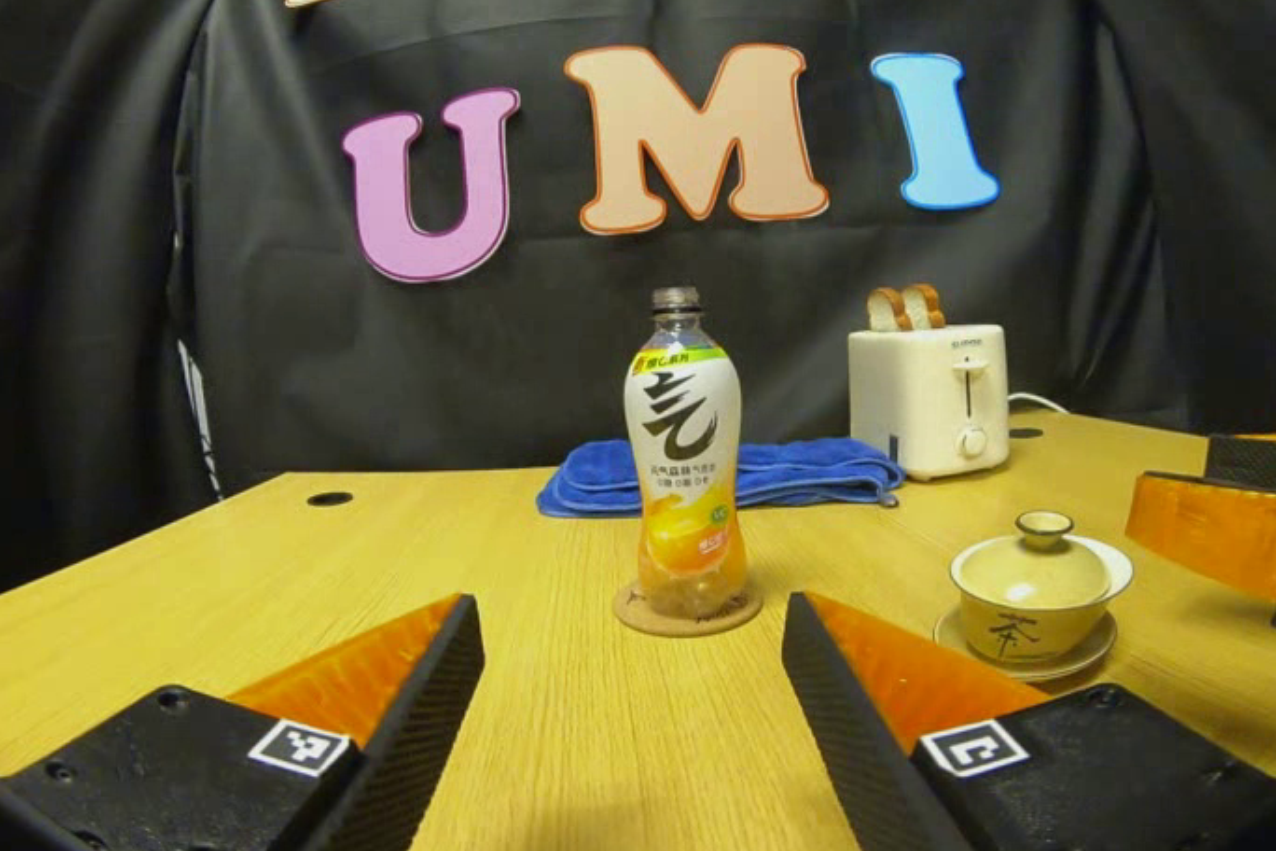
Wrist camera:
1. Poking the teacup so it drifts away from the bottle seen at (683, 405): left or right side, as the camera sees it?
left
2. In top-left-origin pixel coordinates, would checking whether the y of the bottle seen at (683, 405) is below the y of the teacup numerically return true?
yes
3. To widen the gap between the bottle seen at (683, 405) and the teacup by nudging only the teacup, which side of the teacup do you touch, left or right, in the camera's view?
left
4. If the photo were rotated 90 degrees clockwise, which would be further left: the teacup or the bottle seen at (683, 405)?
the teacup
